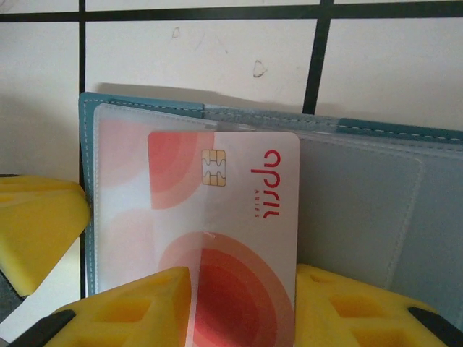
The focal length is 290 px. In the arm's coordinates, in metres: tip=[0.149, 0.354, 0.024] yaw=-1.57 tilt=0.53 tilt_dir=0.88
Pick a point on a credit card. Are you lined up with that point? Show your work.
Credit card: pixel (231, 217)
Going straight down, the gripper lands at: (237, 281)
Error right in the image ≈ 0.000 m
Error up in the image ≈ 0.023 m
Image right, in the arm's axes = (cos(yaw), sin(yaw)) = (cos(-1.57), sin(-1.57)) = (0.001, -1.000)
Image up, in the arm's axes = (-sin(yaw), cos(yaw)) = (1.000, 0.001)
Move = error right × image right + error up × image up = 0.000 × (0.001, -1.000) + 0.023 × (1.000, 0.001) = (0.023, 0.000) m
Target = tip + move = (0.149, 0.354) + (0.023, 0.000) = (0.172, 0.354) m
Length of the move = √(0.023² + 0.000²) = 0.023 m
Lined up (within 0.02 m)? 0.023 ≥ 0.02, so no
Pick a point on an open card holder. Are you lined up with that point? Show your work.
Open card holder: pixel (362, 202)
Going straight down, the gripper lands at: (237, 281)
Error right in the image ≈ 0.035 m
Error up in the image ≈ 0.028 m
Image right, in the arm's axes = (cos(yaw), sin(yaw)) = (cos(-1.57), sin(-1.57)) = (0.001, -1.000)
Image up, in the arm's axes = (-sin(yaw), cos(yaw)) = (1.000, 0.001)
Move = error right × image right + error up × image up = 0.035 × (0.001, -1.000) + 0.028 × (1.000, 0.001) = (0.028, -0.035) m
Target = tip + move = (0.149, 0.354) + (0.028, -0.035) = (0.177, 0.319) m
Length of the move = √(0.028² + (-0.035)²) = 0.045 m
Lined up (within 0.02 m)? 0.045 ≥ 0.02, so no
